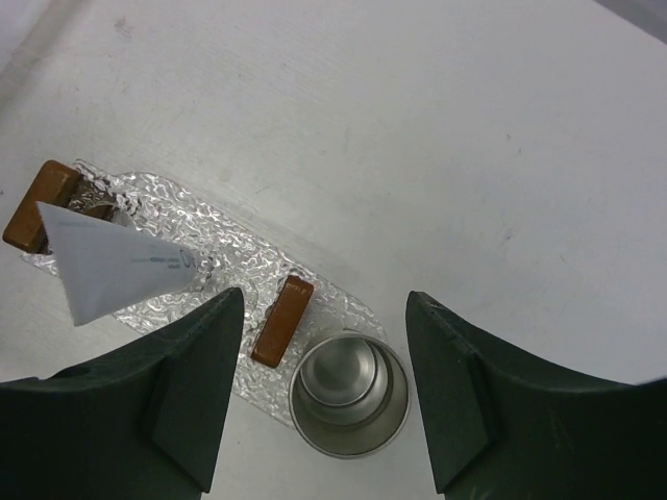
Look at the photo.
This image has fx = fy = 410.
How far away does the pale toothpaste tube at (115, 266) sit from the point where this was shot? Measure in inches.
7.3
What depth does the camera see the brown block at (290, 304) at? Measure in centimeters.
26.1
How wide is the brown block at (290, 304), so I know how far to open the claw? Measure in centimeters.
1.8
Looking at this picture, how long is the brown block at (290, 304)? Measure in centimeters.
5.7
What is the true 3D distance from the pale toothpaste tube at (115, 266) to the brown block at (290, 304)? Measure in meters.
0.108
